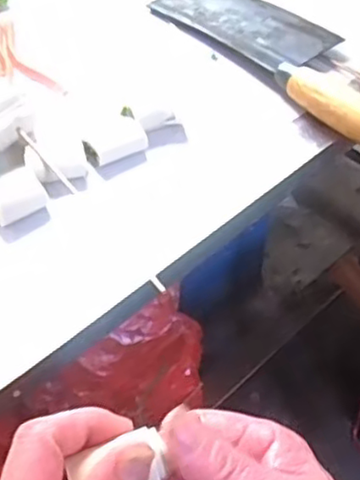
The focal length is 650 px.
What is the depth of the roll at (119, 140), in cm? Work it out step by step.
Edge pixels: (85, 153), (144, 129)
True size: about 4.6 cm
Apparent size = sqrt((144 - 85)^2 + (153 - 129)^2) = 64 px
Depth = focal length * true size / apparent size = 650 * 4.6 / 64 = 46.7 cm
